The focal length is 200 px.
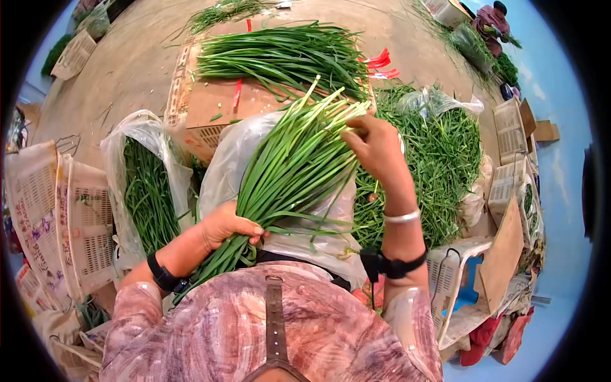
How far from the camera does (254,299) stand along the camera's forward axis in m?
0.202

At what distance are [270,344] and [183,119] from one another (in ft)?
1.680

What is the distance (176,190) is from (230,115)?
0.267m

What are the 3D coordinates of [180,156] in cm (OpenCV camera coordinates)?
(-40.3, -12.4, 56.3)

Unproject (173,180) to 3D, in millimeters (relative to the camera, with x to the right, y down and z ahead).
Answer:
(-361, -37, 472)

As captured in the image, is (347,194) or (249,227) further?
(347,194)

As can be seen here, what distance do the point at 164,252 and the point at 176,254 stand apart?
27mm

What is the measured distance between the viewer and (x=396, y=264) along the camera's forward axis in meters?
0.269

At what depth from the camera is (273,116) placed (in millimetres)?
366

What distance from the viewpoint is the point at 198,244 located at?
0.276 m

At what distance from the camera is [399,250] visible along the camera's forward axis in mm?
262

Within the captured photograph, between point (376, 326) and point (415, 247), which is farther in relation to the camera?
point (415, 247)

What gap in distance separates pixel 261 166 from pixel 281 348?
256 millimetres

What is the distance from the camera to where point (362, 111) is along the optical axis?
33.4 centimetres

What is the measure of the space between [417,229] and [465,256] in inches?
20.96

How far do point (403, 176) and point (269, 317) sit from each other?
240mm

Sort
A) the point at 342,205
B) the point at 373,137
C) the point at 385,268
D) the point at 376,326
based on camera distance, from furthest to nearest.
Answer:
the point at 342,205
the point at 385,268
the point at 373,137
the point at 376,326

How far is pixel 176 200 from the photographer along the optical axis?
48.4 cm

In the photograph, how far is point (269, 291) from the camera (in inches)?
8.58

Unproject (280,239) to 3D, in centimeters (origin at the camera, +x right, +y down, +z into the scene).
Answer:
(-3.5, 8.5, 34.9)

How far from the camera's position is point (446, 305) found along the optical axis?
522mm

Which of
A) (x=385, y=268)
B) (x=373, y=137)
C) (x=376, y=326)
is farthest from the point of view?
(x=385, y=268)
